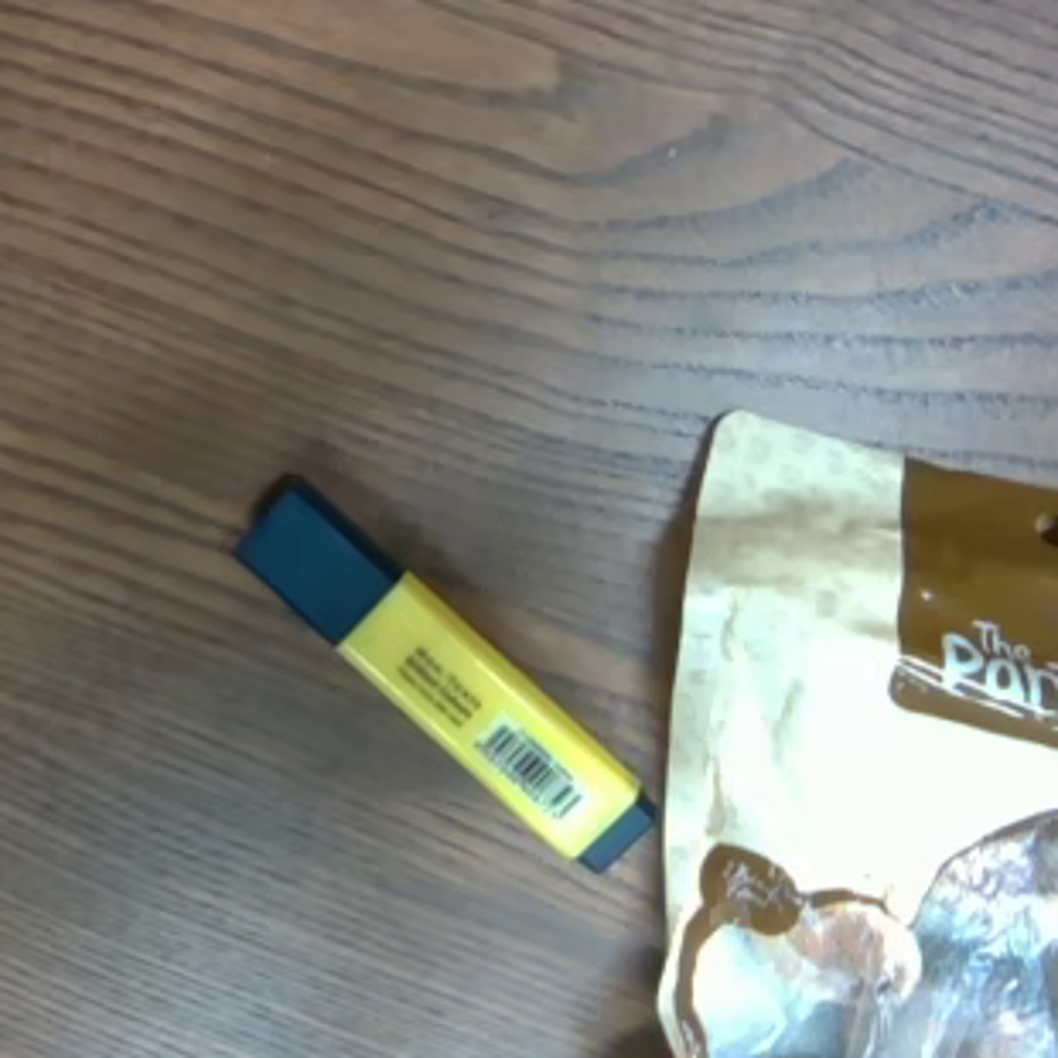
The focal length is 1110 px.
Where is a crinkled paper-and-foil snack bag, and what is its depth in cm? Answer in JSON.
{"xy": [1028, 684], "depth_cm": 22.4}
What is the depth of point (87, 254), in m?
0.26
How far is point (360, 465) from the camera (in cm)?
26.4
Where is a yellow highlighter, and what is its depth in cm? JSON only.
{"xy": [336, 578], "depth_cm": 25.1}
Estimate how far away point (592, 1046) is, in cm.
28.0
